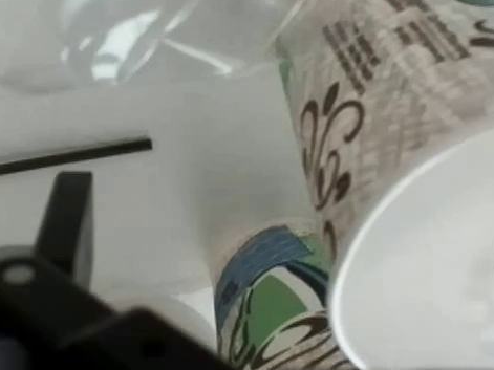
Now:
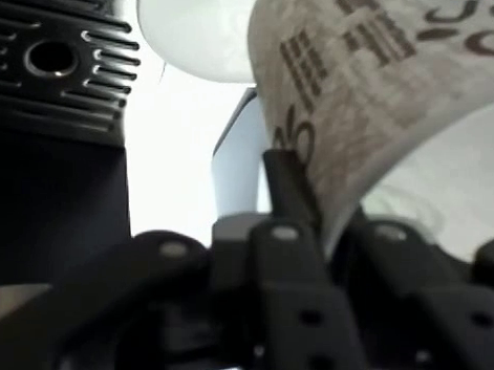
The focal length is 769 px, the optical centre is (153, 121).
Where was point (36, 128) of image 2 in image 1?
out of view
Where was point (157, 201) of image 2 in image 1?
out of view
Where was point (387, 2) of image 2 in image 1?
moved
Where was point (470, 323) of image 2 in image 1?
on the gripper
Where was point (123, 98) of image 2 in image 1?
out of view
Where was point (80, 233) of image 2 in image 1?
out of view
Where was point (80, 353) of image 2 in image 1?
on the gripper
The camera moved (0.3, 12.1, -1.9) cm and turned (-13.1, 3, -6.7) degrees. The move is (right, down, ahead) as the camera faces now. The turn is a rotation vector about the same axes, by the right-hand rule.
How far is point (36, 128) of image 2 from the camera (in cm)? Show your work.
Same point in image 1: out of view, so can't triangulate
Depth by eye ≈ 43.8 cm
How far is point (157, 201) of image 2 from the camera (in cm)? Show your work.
Same point in image 1: out of view, so can't triangulate
Depth by eye ≈ 57.2 cm
